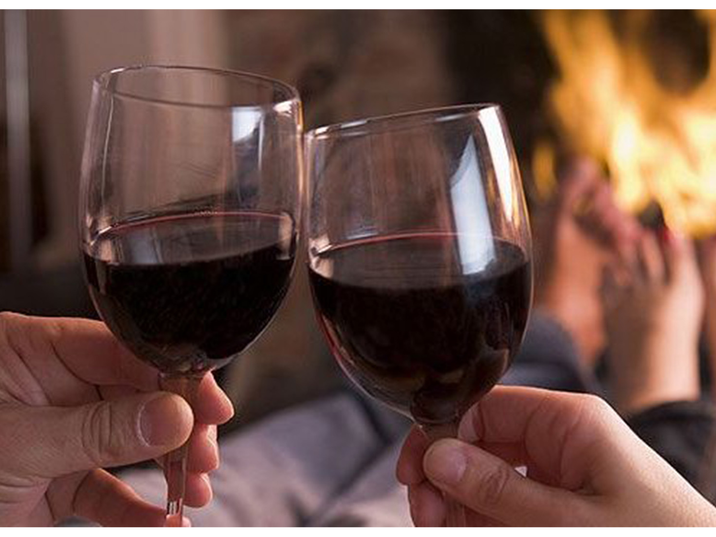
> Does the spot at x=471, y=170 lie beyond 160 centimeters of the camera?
No
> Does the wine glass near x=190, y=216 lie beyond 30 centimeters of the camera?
Yes
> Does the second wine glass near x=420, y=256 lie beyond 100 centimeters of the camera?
No
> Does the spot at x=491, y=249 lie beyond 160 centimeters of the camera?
No
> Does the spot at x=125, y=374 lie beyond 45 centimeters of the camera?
Yes
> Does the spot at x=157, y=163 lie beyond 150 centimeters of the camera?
No
